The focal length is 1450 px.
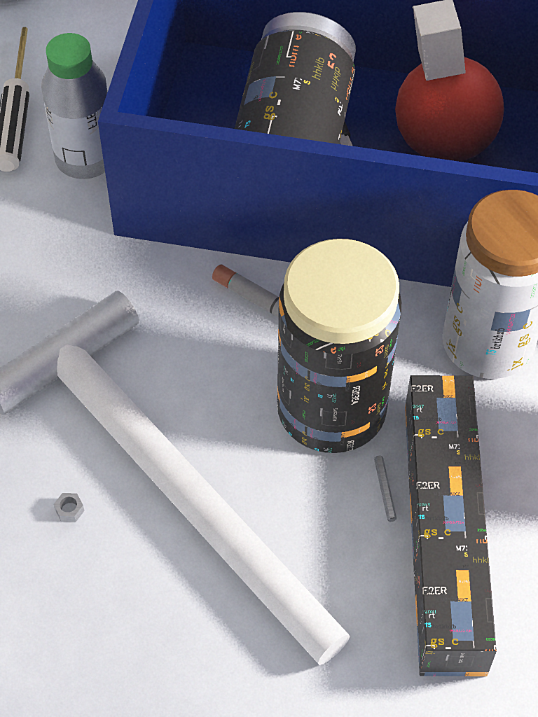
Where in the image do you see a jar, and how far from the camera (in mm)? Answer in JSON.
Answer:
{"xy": [495, 288], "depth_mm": 873}

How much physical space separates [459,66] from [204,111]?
0.201 metres

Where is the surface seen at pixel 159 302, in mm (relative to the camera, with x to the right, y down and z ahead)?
(-75, -39, 997)

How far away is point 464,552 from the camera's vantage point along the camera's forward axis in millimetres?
852

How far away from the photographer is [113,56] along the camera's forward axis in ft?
3.672

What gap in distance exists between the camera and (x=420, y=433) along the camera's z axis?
0.894 meters

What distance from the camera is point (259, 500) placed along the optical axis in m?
0.916

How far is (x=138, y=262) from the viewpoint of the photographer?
101.5 centimetres

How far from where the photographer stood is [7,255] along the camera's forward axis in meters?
1.017

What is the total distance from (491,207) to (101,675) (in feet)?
1.190

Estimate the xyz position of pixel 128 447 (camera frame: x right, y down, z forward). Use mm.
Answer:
(-89, 56, 915)

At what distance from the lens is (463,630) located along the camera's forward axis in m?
0.826

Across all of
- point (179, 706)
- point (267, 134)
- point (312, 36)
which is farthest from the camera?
point (312, 36)

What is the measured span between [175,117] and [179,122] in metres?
0.160

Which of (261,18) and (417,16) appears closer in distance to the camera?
(417,16)

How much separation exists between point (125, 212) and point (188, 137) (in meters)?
0.101

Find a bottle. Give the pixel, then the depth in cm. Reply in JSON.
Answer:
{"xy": [74, 106], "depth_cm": 98.9}

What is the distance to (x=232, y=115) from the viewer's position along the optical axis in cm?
108.4

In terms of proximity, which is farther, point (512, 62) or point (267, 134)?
point (512, 62)
